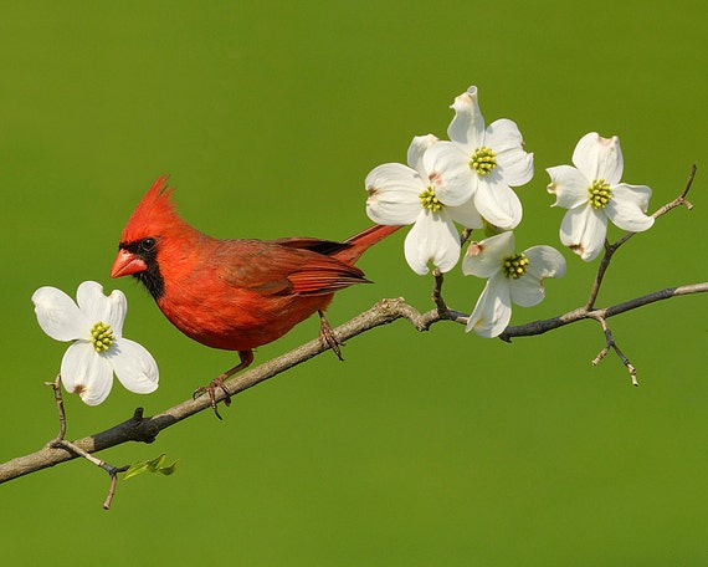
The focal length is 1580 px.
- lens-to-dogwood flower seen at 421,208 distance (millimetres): 877
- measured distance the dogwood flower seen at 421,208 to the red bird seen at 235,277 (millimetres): 370
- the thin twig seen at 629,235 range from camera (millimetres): 922
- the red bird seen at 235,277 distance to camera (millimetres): 1221
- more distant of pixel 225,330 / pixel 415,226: pixel 225,330
